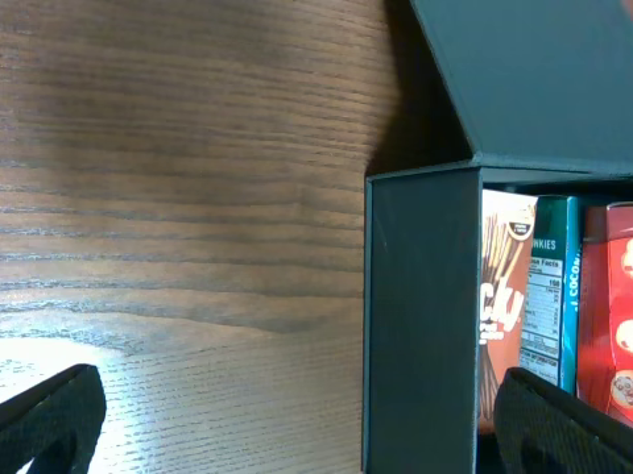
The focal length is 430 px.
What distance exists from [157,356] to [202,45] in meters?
0.151

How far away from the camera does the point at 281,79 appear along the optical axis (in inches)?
8.71

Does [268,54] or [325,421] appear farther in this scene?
[325,421]

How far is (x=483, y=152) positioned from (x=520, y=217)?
3.96 inches

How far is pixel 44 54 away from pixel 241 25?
0.297ft

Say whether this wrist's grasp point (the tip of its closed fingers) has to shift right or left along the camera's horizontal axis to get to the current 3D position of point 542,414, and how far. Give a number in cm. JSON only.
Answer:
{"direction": "right", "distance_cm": 4.7}

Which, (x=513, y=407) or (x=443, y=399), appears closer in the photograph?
(x=513, y=407)

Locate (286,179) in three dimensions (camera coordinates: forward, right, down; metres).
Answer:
(0.226, -0.016, -0.030)

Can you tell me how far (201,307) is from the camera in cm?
20.9

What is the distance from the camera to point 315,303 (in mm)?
237

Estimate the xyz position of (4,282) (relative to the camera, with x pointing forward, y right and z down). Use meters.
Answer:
(0.172, -0.131, 0.019)

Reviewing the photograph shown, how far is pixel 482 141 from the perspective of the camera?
6.90 inches

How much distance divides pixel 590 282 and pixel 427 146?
122mm

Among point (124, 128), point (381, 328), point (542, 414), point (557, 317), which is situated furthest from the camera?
point (557, 317)

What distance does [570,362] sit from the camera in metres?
0.261

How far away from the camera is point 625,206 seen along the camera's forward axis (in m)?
0.238

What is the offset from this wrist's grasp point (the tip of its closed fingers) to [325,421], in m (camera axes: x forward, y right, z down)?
(0.149, 0.010, 0.072)

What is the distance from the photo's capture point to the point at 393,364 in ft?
0.759

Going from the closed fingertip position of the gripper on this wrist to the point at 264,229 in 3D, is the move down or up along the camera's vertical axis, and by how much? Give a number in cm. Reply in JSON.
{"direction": "up", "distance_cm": 3.8}

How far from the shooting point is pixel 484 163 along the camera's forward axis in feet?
0.572

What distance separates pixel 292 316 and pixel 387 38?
0.549 ft

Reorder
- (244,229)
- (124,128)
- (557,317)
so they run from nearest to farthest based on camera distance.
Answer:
(124,128)
(244,229)
(557,317)

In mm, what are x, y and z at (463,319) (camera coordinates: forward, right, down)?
(186, 63, 35)

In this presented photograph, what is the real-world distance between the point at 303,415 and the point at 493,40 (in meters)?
0.219

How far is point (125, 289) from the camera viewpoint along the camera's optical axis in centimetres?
19.3

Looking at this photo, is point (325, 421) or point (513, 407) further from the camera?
point (325, 421)

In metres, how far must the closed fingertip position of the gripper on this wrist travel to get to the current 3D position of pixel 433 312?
0.123
